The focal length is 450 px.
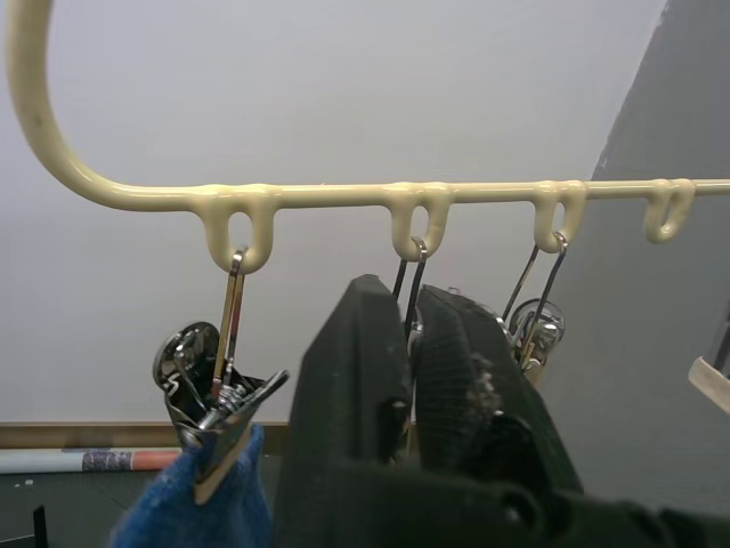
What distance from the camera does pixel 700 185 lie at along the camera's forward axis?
0.599 ft

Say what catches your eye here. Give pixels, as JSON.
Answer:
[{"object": "clip hanger", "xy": [341, 196]}]

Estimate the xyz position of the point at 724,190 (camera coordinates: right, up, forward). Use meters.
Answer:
(0.155, 0.036, 0.190)

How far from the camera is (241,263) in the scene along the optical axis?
15.2cm

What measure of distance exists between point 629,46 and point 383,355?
966mm

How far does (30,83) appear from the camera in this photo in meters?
0.105

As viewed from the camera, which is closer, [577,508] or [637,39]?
[577,508]

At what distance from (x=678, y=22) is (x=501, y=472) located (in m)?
0.902

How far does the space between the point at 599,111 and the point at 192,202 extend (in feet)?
2.992

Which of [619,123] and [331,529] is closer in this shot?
[331,529]

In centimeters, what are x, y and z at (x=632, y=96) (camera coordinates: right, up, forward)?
(47.3, 31.5, 78.3)

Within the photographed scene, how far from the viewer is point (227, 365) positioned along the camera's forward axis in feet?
0.414

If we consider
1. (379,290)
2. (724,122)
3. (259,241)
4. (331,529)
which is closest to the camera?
(331,529)

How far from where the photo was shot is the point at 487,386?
0.224ft

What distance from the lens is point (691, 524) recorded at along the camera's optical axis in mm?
54

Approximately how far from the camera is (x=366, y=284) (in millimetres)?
92

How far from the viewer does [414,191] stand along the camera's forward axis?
143 millimetres

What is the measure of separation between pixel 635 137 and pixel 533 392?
889 millimetres
